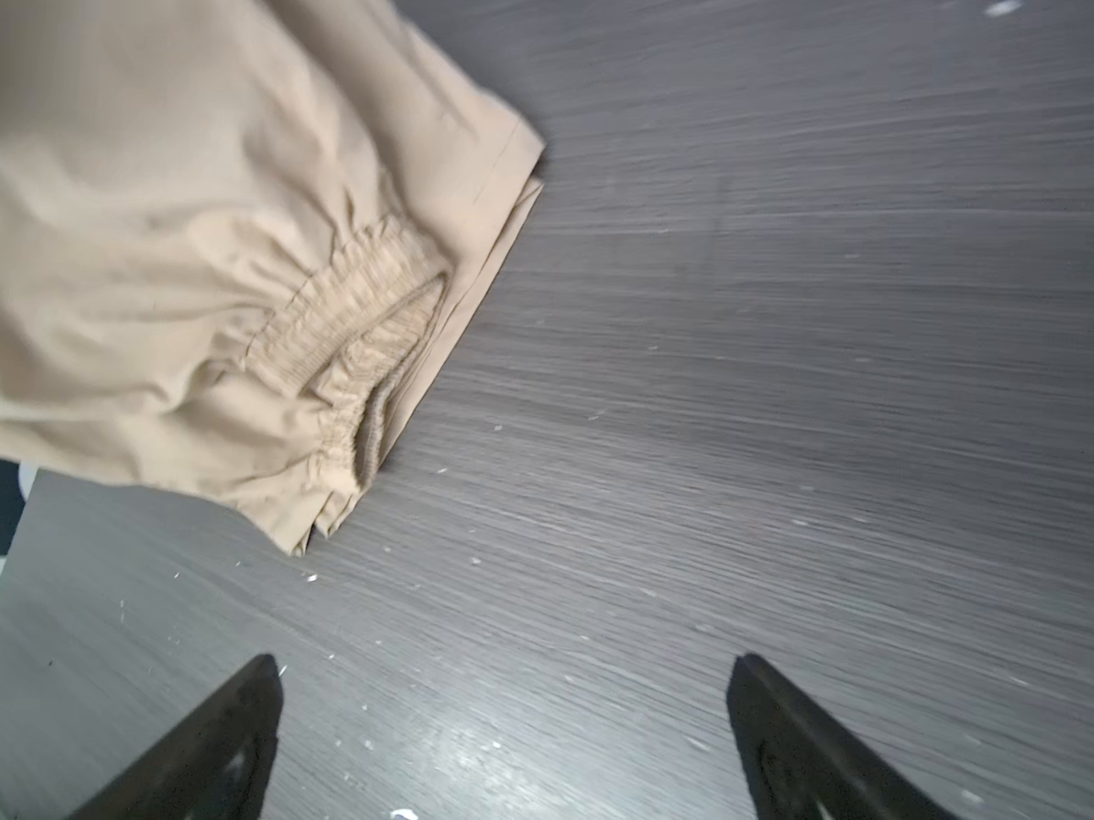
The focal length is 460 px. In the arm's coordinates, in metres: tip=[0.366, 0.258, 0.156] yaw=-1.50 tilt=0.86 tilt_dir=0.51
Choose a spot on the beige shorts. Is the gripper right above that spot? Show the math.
Beige shorts: at (208, 203)
Where the gripper would land: (641, 609)
Offset right in the picture: about -0.197 m
Offset up in the picture: about 0.197 m
Picture right, in the arm's axes = (cos(yaw), sin(yaw)) = (cos(-1.50), sin(-1.50)) = (0.071, -0.997)
Picture up, in the arm's axes = (-sin(yaw), cos(yaw)) = (0.997, 0.071)
Move = offset right * picture right + offset up * picture up = -0.197 * (0.071, -0.997) + 0.197 * (0.997, 0.071) = (0.182, 0.210) m
Goal = tip + move = (0.366, 0.258) + (0.182, 0.210) = (0.548, 0.468) m
Distance to move = sqrt(0.182^2 + 0.210^2) = 0.278 m
Lined up (within 0.02 m)? 0.278 >= 0.02, so no
